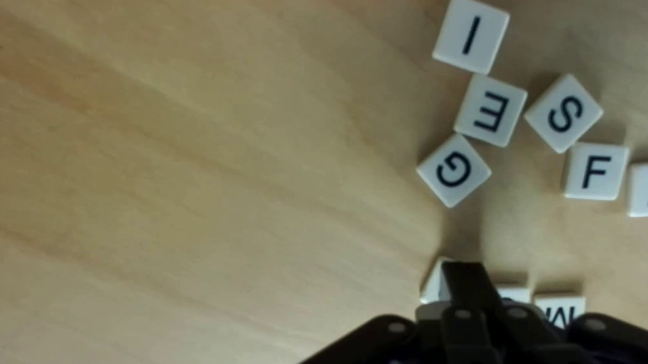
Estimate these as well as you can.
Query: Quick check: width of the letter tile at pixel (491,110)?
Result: Approximately 1.9cm.
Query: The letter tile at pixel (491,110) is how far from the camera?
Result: I'd say 15.0cm.
